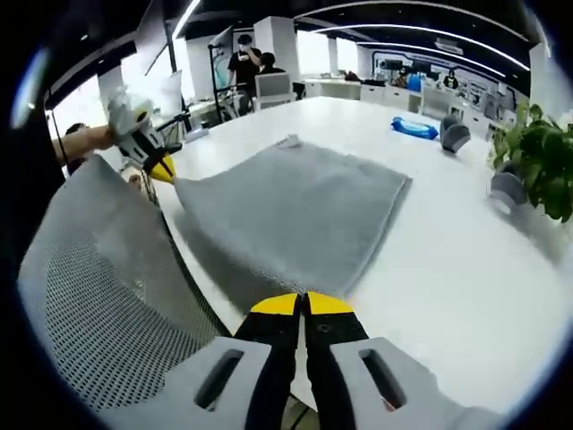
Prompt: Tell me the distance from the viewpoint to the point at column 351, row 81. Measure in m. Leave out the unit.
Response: 2.932

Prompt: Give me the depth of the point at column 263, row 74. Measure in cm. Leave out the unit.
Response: 177.6

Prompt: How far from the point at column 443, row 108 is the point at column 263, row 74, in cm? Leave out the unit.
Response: 237.1

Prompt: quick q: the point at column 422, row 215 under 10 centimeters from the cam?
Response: No.

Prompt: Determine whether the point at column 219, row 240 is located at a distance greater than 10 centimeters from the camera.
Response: Yes.

